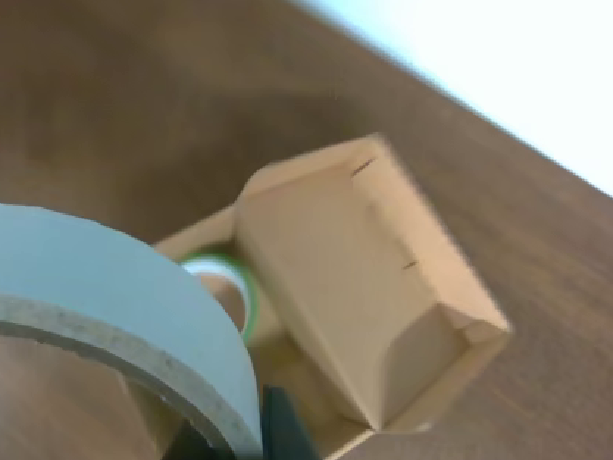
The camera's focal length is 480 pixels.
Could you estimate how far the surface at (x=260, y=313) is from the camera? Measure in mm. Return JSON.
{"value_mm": 446}

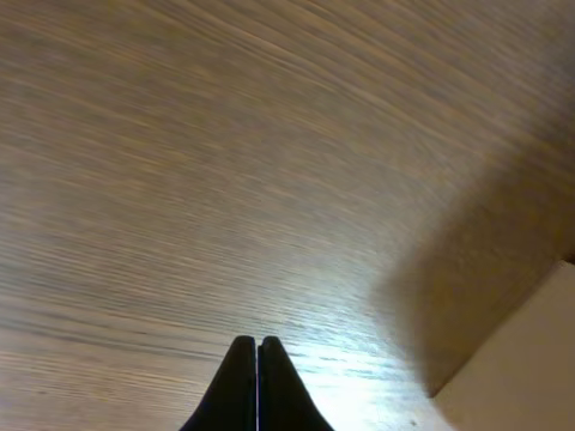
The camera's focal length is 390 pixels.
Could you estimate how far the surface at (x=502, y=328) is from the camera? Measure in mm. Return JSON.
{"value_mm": 277}

